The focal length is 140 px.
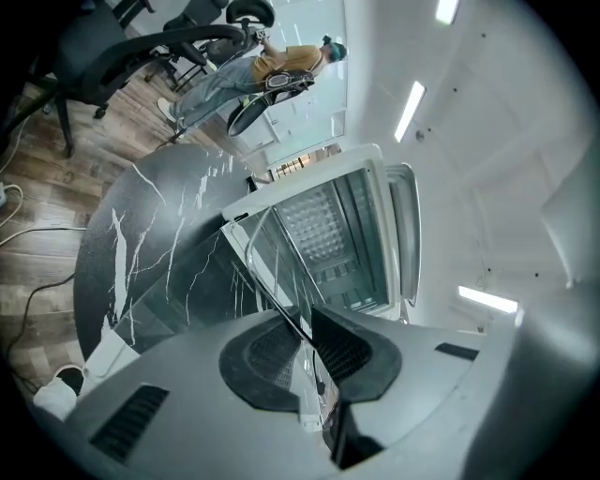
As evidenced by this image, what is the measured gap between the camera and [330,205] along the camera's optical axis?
435mm

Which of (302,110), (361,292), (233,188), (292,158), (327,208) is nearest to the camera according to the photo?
(233,188)

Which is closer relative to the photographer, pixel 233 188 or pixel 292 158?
pixel 233 188

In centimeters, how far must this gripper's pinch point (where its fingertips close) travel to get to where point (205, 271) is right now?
13.9

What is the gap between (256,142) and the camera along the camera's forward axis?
2.60 meters

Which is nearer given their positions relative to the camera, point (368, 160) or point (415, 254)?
point (368, 160)

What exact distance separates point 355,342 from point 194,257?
0.605 feet

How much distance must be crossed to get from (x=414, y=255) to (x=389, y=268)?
0.06 meters

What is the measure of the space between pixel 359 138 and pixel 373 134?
45.4 cm

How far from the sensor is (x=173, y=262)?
0.390 feet

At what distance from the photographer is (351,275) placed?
1.436 feet

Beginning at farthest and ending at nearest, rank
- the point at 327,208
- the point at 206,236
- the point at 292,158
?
the point at 292,158 → the point at 327,208 → the point at 206,236

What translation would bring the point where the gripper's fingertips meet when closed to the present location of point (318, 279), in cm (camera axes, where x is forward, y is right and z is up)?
(36.9, 4.6, -9.2)

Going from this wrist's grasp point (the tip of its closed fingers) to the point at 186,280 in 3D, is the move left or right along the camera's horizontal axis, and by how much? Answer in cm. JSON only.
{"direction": "left", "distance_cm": 13.5}

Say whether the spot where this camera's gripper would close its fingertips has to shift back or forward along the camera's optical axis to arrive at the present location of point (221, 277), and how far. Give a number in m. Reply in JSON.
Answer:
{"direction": "forward", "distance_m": 0.069}

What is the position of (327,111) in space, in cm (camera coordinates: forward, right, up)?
(236.3, 52.2, 267.3)

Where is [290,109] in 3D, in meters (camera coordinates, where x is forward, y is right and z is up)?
(2.092, -0.234, 2.402)

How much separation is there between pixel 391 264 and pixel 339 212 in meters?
0.25

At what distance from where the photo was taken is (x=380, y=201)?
188mm

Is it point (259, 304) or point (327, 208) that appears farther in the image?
point (327, 208)

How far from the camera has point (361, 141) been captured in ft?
10.79

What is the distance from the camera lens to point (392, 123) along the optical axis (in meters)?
2.35

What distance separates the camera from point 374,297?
325 millimetres

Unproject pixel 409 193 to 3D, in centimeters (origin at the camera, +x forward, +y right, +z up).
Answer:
(15.9, 14.2, 6.0)

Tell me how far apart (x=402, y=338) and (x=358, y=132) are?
4.49m

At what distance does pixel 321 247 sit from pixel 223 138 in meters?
2.36

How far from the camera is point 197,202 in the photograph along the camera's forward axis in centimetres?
17.9
